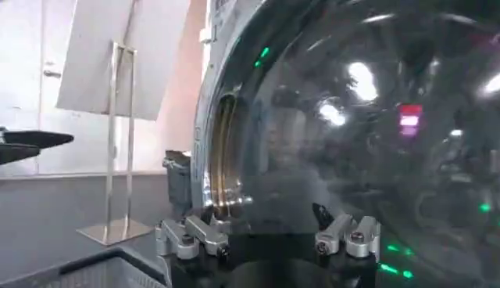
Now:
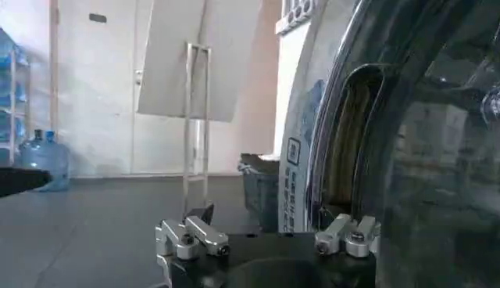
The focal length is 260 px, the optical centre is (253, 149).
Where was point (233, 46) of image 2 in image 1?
[159, 50]
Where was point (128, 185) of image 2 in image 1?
[35, 186]
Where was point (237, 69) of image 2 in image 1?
[162, 71]
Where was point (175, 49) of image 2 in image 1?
[99, 48]
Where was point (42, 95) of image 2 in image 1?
out of view
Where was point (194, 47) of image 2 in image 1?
[119, 47]
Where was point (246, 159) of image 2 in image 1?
[170, 155]
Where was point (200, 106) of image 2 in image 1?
[125, 104]
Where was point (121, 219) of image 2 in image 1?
[31, 220]
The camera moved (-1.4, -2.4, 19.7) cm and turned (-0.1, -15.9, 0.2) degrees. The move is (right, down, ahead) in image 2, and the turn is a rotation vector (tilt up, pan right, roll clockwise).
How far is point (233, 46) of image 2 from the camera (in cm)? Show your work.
Match in image 1: (159, 50)
Lens distortion: small
Without the rotation = (159, 50) rotated by (0.1, 15.9, -0.2) degrees = (235, 55)
Shift in y = 55 − 46 = 9 px, too small to triangulate
Depth by eye ≈ 143.4 cm
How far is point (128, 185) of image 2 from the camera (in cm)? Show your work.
Match in image 1: (35, 186)
Lens distortion: small
Without the rotation = (35, 186) rotated by (0.1, 15.9, -0.2) degrees = (137, 180)
Shift in x = 137 − 128 = 9 px, too small to triangulate
Depth by eye ≈ 268.1 cm
